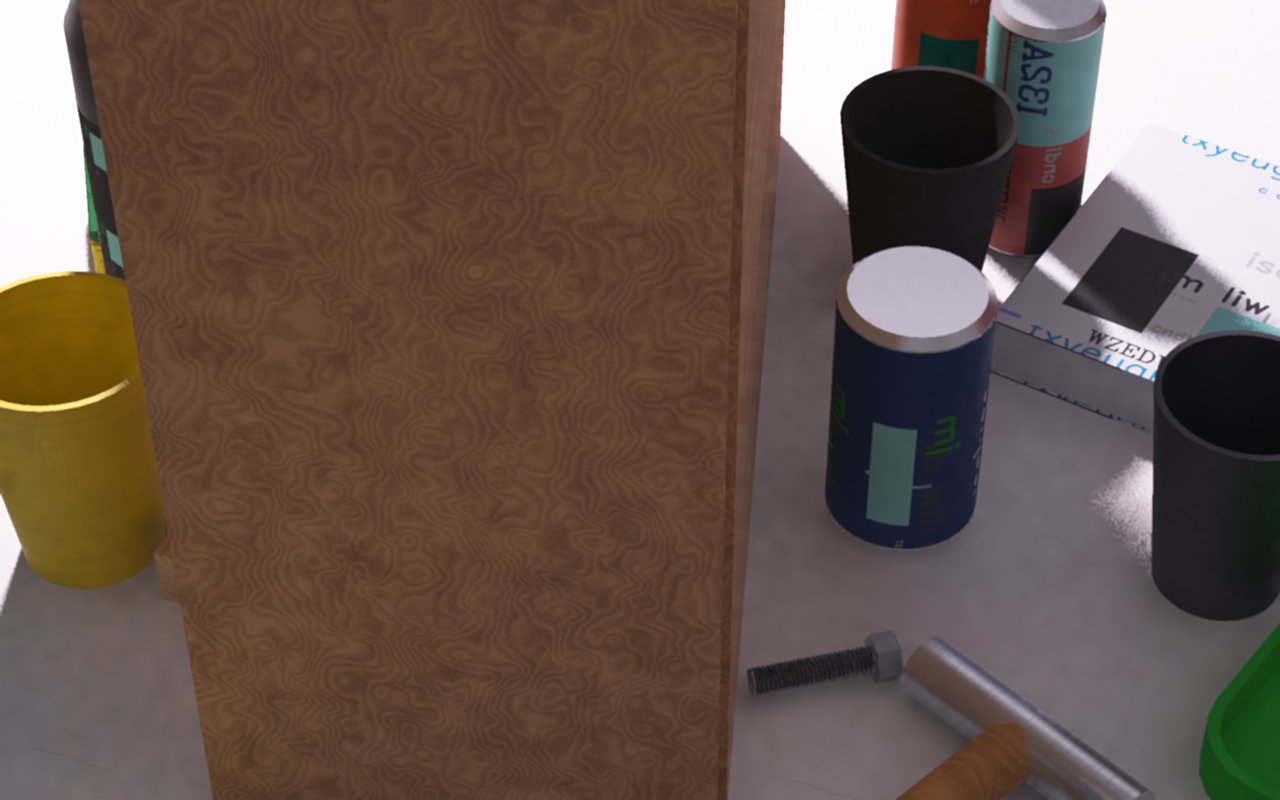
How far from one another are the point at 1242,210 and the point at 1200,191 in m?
0.02

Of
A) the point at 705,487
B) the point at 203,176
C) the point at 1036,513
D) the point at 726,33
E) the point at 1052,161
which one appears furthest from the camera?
the point at 1052,161

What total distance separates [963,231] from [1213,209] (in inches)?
5.59

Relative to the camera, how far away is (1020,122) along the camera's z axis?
126.9 centimetres

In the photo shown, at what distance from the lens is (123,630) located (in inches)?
45.11

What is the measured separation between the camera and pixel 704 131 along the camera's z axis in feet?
2.73

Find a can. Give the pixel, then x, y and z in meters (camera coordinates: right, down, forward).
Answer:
(1050,109), at (0.190, -0.134, 1.261)

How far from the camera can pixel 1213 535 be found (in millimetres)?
1109

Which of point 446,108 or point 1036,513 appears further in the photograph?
point 1036,513

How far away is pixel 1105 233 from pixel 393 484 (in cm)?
47.3

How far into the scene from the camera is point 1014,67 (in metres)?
1.25

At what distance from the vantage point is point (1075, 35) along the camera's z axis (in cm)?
123.7

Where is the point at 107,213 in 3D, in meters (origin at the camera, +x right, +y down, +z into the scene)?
(-0.232, -0.081, 1.191)

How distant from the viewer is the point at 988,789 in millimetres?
1056

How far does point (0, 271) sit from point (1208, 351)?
0.58 metres

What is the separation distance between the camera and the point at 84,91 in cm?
114.9

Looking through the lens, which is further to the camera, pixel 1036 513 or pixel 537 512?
pixel 1036 513

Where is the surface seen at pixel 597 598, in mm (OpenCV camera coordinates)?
(-15, 71, 974)
